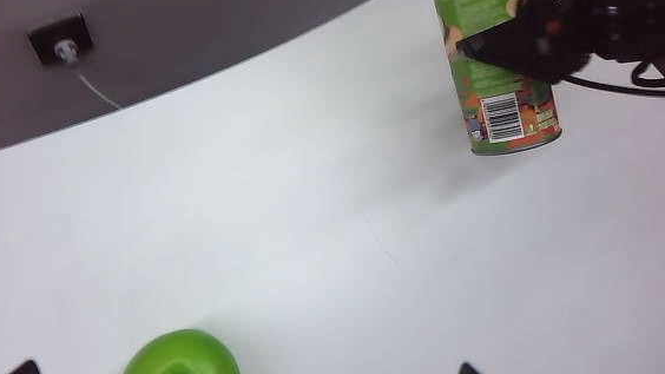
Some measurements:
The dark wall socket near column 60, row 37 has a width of 89 millimeters.
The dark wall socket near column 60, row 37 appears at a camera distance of 876 millimeters.
